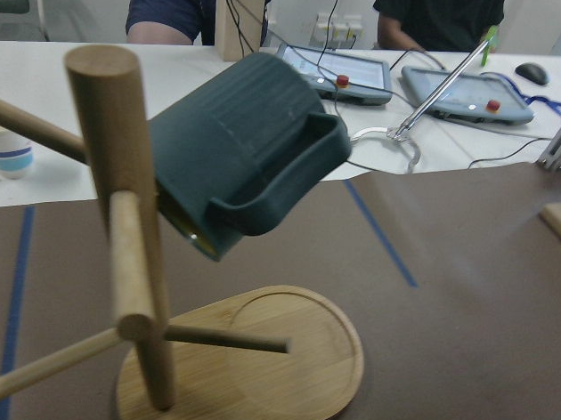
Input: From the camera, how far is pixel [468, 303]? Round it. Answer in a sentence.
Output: The camera sees pixel [468, 303] at a depth of 46 cm.
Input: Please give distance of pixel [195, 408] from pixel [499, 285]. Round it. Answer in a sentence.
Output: From pixel [195, 408] to pixel [499, 285] it is 37 cm.
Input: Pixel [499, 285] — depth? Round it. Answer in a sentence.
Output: Measured from the camera, pixel [499, 285] is 49 cm away.
